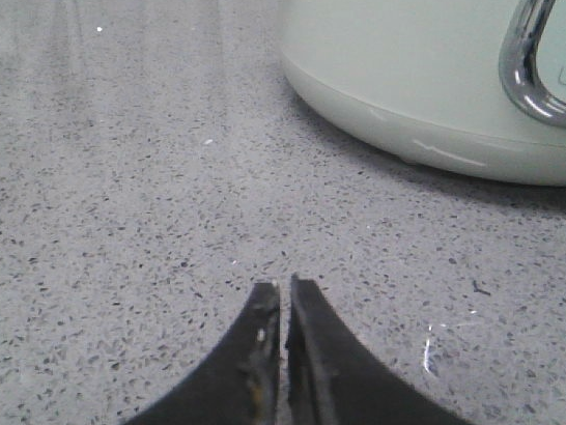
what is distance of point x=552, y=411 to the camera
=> Approximately 16 cm
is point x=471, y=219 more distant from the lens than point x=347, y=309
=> Yep
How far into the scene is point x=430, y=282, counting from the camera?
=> Approximately 20 cm
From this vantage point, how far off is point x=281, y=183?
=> Approximately 25 cm
